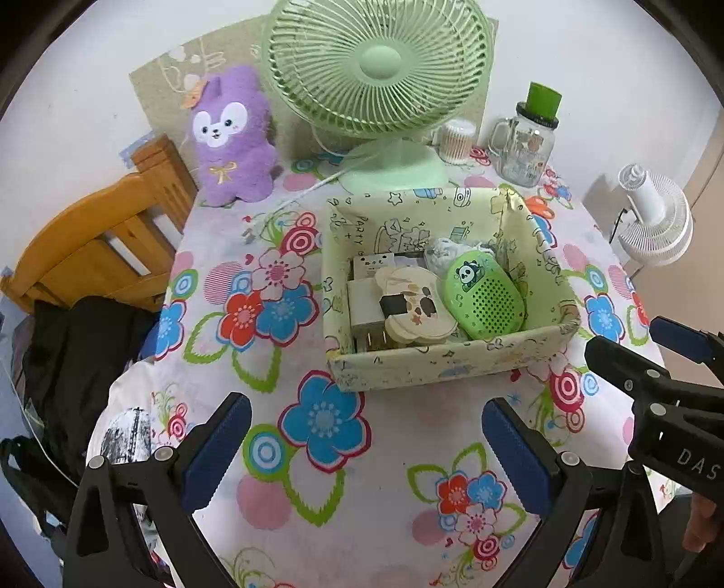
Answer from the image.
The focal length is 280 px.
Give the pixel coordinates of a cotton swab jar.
(x=457, y=140)
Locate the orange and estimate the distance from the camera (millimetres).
The camera can't see the orange from here.
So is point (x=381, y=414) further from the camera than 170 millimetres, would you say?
Yep
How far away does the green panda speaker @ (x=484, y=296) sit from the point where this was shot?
230 millimetres
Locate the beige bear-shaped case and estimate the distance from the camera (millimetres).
(x=416, y=308), 222 millimetres
